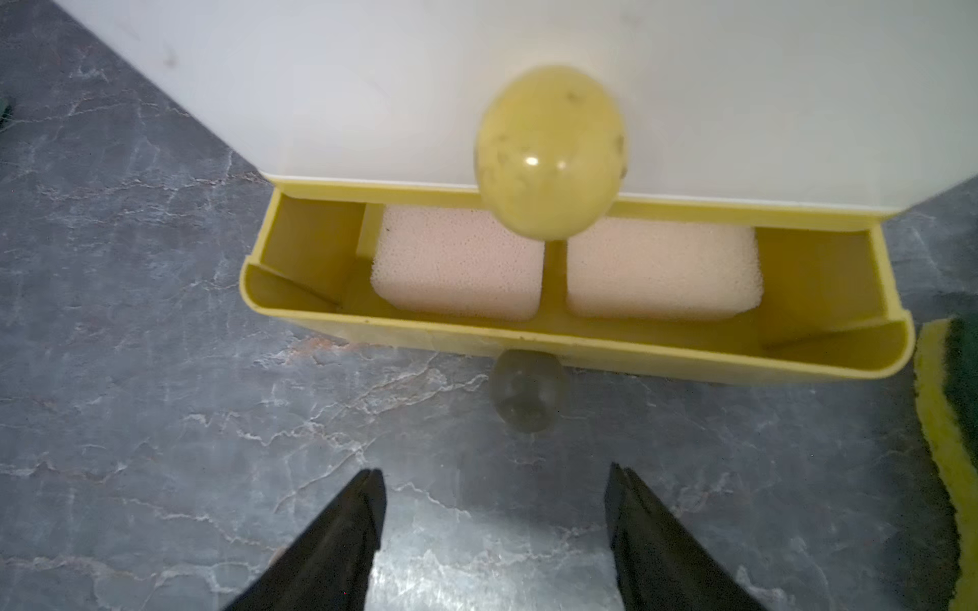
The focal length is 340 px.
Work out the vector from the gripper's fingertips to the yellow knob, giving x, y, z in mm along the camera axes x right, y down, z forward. 9, -73, -41
